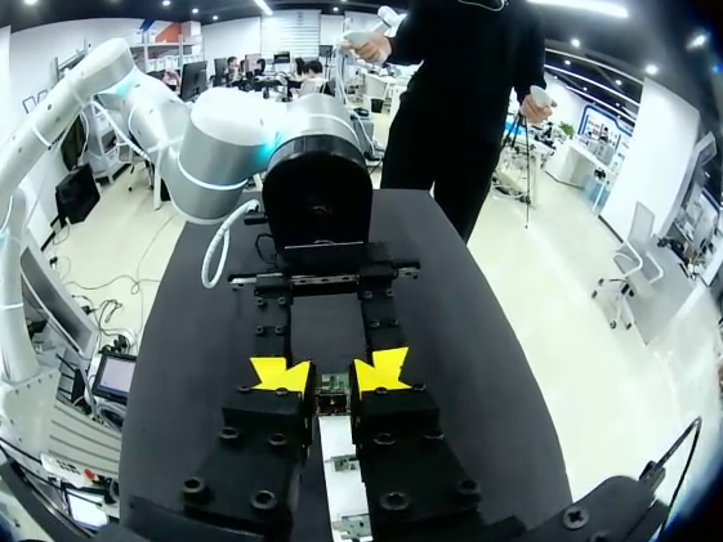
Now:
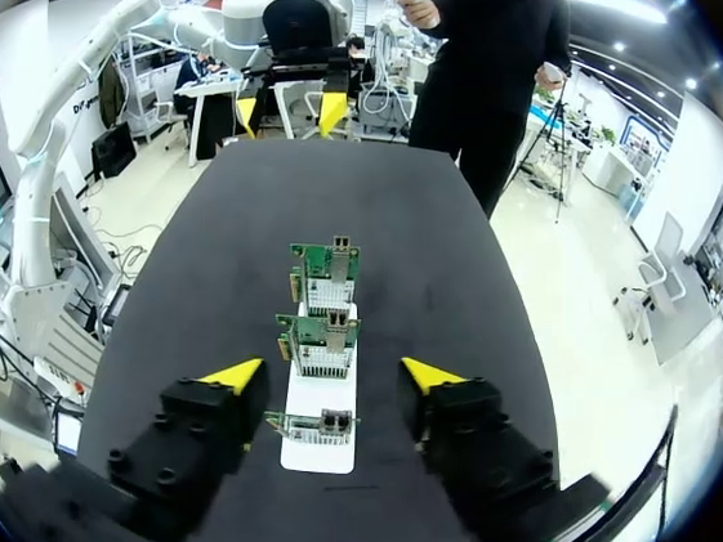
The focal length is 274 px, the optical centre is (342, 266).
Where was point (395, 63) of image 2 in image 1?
[350, 82]
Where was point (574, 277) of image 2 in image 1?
[550, 279]
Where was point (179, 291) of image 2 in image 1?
[186, 390]
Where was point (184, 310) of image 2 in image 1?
[198, 412]
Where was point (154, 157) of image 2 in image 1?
[118, 199]
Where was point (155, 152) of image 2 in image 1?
[118, 193]
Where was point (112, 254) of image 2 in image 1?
[87, 309]
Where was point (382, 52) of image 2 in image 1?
[340, 74]
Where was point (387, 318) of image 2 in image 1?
hidden
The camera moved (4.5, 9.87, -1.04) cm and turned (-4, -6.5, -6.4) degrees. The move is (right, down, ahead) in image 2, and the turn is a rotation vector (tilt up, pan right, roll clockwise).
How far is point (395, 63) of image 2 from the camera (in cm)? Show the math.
In image 1: (350, 82)
Lens distortion: too large to triangulate
Depth ≈ 435.4 cm
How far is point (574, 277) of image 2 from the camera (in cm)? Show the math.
In image 1: (550, 279)
Lens distortion: too large to triangulate
Depth ≈ 149.5 cm
